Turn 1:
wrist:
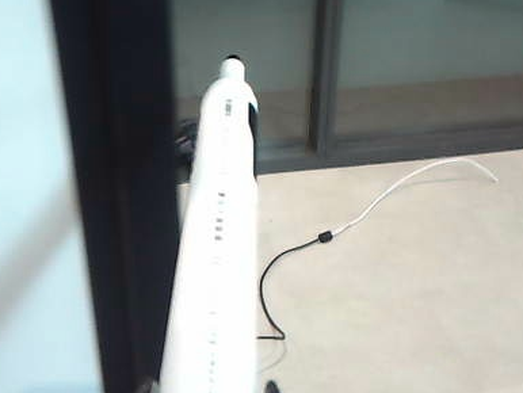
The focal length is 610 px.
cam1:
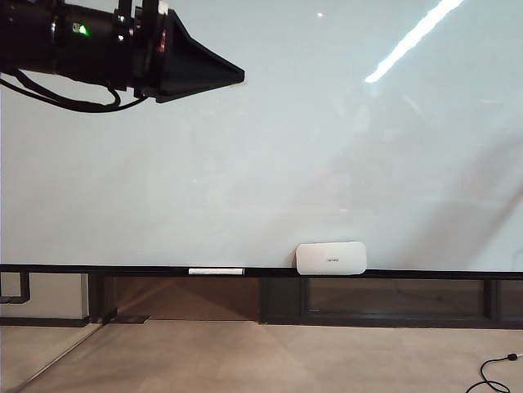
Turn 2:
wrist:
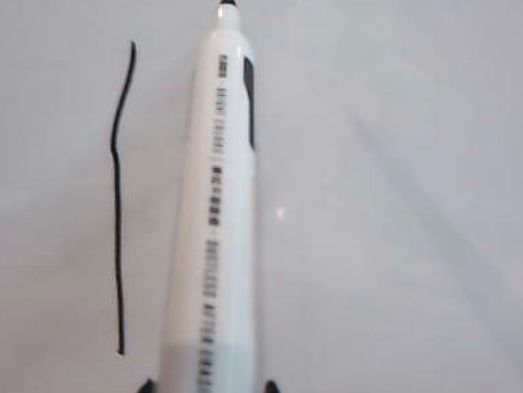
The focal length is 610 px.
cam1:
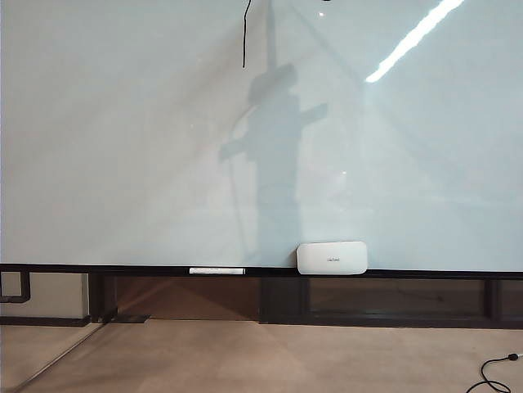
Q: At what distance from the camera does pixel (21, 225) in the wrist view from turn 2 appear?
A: I'd estimate 0.25 m.
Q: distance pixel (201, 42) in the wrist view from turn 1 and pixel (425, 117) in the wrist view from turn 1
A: Around 0.81 m, point to point.
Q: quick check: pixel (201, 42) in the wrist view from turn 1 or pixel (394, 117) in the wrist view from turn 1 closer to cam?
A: Pixel (201, 42) in the wrist view from turn 1 is nearer the lens.
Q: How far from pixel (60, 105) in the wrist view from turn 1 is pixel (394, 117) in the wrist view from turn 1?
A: Estimated: 1.89 m.
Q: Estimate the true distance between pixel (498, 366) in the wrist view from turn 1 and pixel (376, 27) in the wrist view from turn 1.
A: That's roughly 1.00 m.
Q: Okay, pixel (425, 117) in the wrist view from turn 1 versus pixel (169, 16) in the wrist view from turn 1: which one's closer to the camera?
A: Pixel (169, 16) in the wrist view from turn 1, it seems.
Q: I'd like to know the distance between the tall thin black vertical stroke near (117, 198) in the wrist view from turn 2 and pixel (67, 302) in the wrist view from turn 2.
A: Best guess: 0.06 m.
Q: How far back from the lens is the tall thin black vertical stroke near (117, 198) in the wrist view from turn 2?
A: Estimated at 0.22 m.
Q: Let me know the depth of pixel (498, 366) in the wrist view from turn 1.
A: It's roughly 1.33 m from the lens.
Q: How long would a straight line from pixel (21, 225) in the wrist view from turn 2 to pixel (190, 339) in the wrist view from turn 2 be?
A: 0.18 m or so.
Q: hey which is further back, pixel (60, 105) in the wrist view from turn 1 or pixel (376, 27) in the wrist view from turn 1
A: The more distant is pixel (376, 27) in the wrist view from turn 1.
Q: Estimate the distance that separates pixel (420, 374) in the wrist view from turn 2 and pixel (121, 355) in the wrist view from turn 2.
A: That's roughly 0.12 m.
